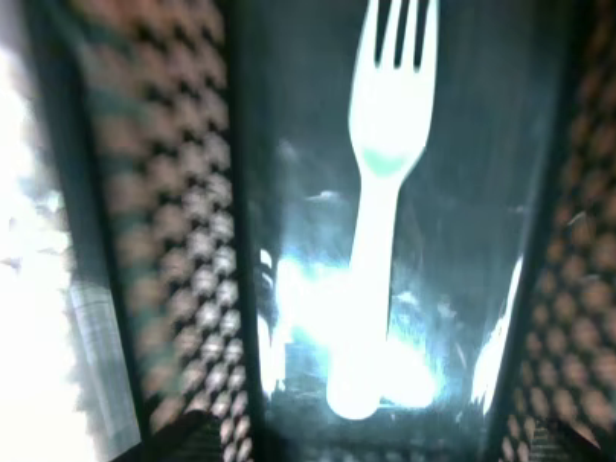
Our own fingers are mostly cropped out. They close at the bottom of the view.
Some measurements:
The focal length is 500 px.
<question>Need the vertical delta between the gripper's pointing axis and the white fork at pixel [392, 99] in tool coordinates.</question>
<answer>The up/down offset of the white fork at pixel [392, 99] from the tool axis, in the tool frame, is 2.2 inches up.</answer>
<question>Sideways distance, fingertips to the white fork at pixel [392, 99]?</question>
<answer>Taken left-right from the claw, the white fork at pixel [392, 99] is located 0.2 inches right.</answer>
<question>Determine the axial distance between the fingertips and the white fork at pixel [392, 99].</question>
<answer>The along-axis distance from the fingertips to the white fork at pixel [392, 99] works out to 3.6 inches.</answer>
